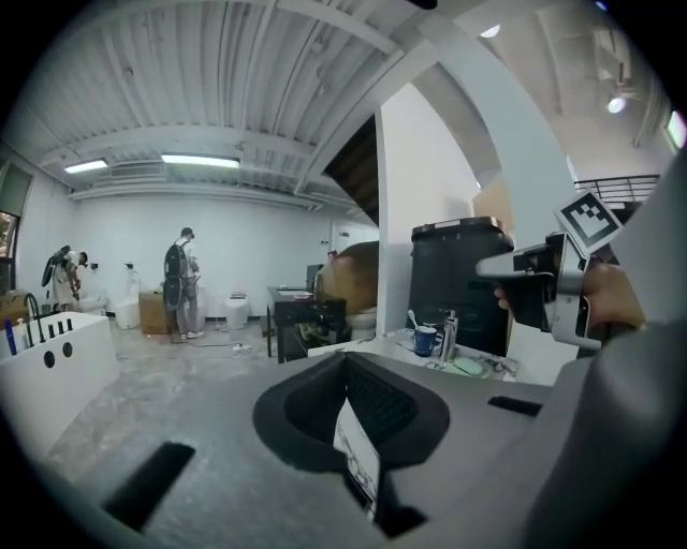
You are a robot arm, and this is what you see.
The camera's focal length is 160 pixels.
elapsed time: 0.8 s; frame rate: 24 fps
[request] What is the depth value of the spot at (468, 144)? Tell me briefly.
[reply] Depth: 2.36 metres.
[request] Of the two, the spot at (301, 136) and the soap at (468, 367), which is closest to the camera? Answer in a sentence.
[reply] The soap at (468, 367) is closest.
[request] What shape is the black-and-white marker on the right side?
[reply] The marker is square.
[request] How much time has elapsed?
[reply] The elapsed time is 0.8 s.
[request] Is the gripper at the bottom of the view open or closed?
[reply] I can't tell for sure
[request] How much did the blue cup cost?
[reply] Can't tell from the photo
